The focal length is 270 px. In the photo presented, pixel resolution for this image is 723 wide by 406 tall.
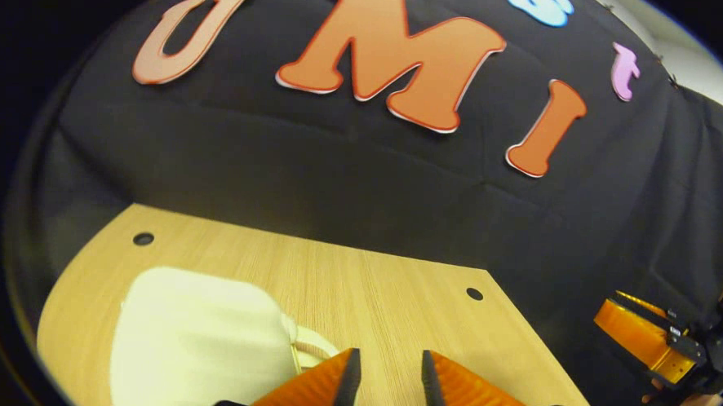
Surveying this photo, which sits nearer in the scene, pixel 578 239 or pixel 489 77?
pixel 489 77

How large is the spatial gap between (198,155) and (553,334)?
47.77 inches

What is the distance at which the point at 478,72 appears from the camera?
41.7cm

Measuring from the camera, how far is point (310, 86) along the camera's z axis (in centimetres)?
42.9

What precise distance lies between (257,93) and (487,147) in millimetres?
481

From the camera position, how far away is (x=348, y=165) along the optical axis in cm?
53.6

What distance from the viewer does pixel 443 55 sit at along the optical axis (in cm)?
40.6

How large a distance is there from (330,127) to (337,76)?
118mm

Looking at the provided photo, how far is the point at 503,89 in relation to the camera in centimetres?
43.0

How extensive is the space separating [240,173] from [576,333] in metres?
1.152

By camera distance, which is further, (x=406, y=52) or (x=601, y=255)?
(x=601, y=255)

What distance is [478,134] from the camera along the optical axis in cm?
48.9

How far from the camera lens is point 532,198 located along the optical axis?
56.3cm

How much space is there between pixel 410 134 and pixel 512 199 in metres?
0.317

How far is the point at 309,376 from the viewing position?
0.328ft

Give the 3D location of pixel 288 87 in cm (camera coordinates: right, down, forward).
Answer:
(-14.1, -24.8, 43.3)

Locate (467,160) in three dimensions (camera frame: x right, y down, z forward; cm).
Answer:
(22.3, -11.1, 52.2)

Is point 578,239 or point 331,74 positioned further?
point 578,239

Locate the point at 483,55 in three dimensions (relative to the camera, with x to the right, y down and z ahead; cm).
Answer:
(21.6, -34.3, 39.3)

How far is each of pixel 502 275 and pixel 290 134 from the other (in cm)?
73.5

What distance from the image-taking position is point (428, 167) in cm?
53.6
